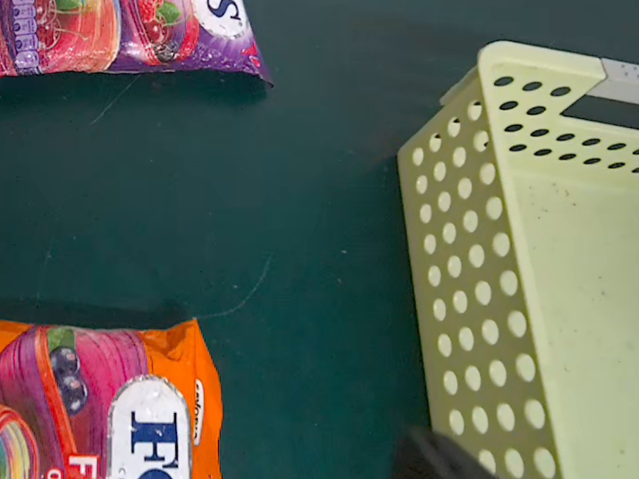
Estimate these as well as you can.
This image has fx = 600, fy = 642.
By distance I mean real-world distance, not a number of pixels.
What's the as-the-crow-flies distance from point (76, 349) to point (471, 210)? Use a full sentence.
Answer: Going straight from point (76, 349) to point (471, 210) covers 0.179 metres.
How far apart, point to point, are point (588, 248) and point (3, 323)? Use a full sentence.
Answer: The straight-line distance between point (588, 248) and point (3, 323) is 0.309 metres.
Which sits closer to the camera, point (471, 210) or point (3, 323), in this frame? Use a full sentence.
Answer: Between point (471, 210) and point (3, 323), the one more in the foreground is point (3, 323).
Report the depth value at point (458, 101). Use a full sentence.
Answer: The distance from the camera to point (458, 101) is 0.314 metres.
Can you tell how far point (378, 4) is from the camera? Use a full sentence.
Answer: The z-distance from the camera to point (378, 4) is 0.397 metres.
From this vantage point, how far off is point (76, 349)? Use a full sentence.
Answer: The distance from the camera to point (76, 349) is 0.238 metres.
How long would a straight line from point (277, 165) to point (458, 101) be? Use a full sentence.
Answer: A straight line from point (277, 165) to point (458, 101) would be 0.089 metres long.
